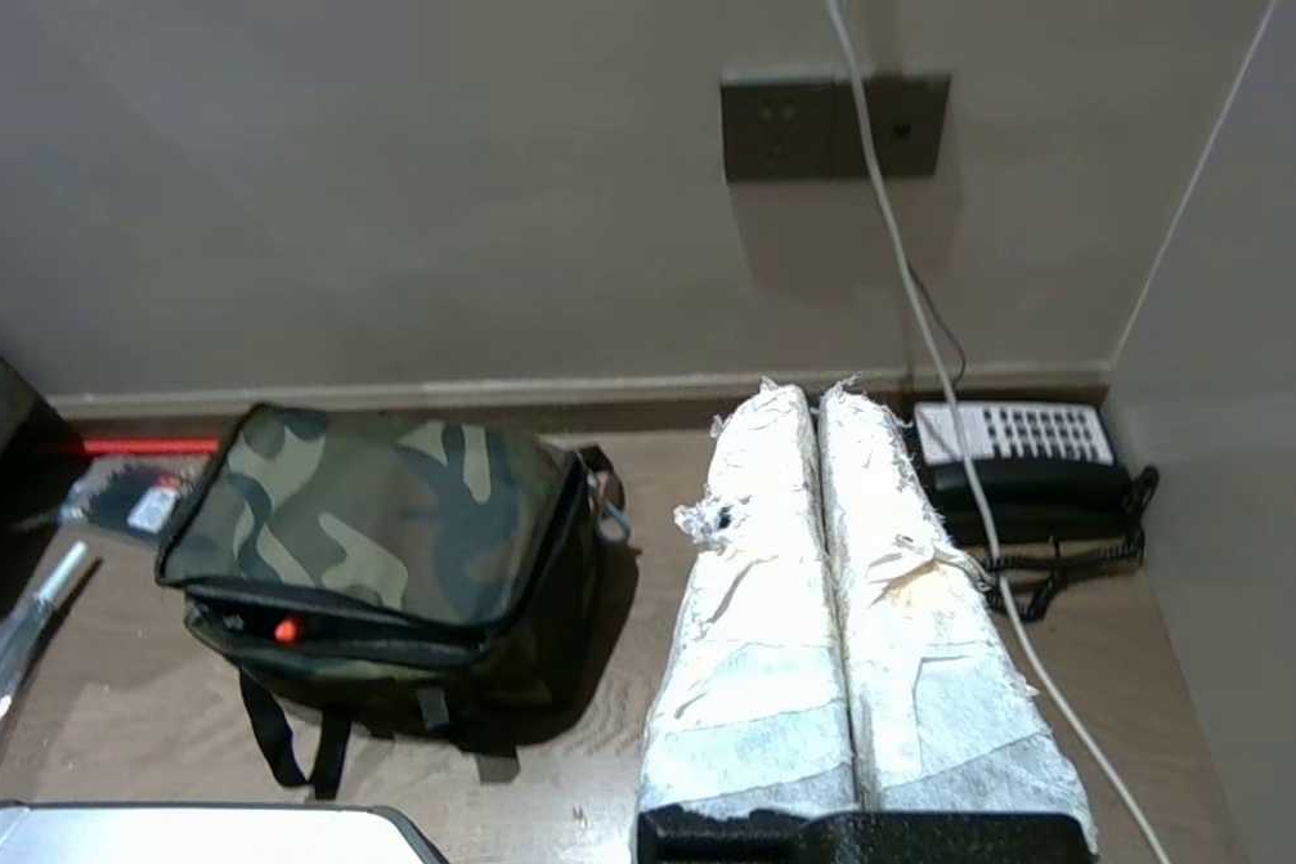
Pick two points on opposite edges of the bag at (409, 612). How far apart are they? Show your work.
True size ≈ 34.8 cm
Opposite edges: (162, 585), (589, 633)
Size in pixels = √((589 - 162)² + (633 - 585)²) = 430 px
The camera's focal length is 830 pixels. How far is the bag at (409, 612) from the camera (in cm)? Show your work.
Distance from the camera = focal length · true size / size in pixels = 830 · 34.8 / 430 = 67.2 cm
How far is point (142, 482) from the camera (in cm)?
93.9
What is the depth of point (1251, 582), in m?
0.66
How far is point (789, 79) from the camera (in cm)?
63.9
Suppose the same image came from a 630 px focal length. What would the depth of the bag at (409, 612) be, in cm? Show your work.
Distance from the camera = focal length · true size / size in pixels = 630 · 34.8 / 430 = 51.0 cm
